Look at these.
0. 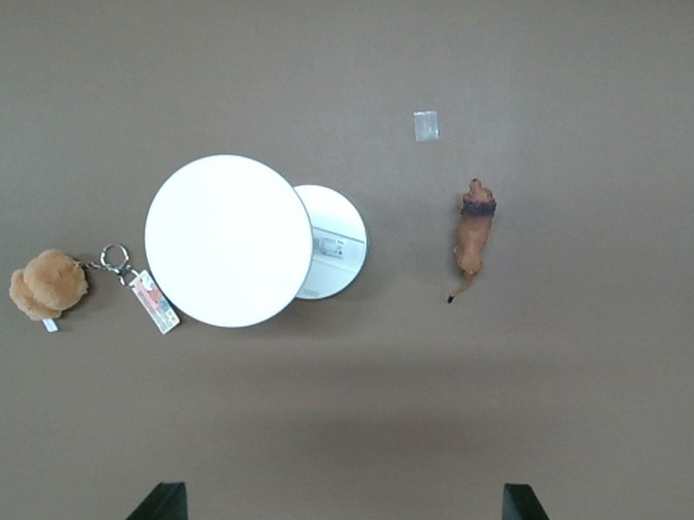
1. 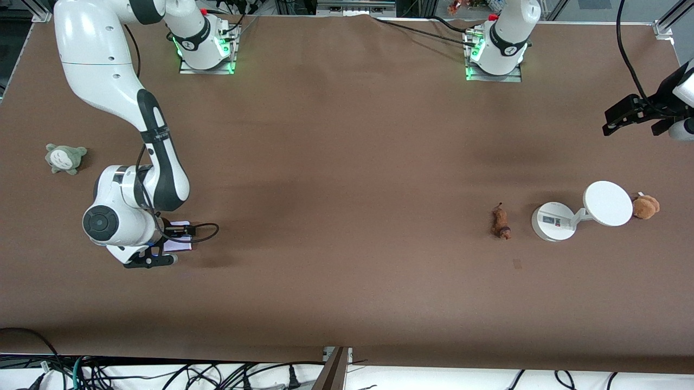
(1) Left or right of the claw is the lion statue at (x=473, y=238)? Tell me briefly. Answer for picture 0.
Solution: Going by the photo, right.
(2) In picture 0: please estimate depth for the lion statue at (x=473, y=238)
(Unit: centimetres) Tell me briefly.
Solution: The camera is 53 centimetres from the lion statue at (x=473, y=238).
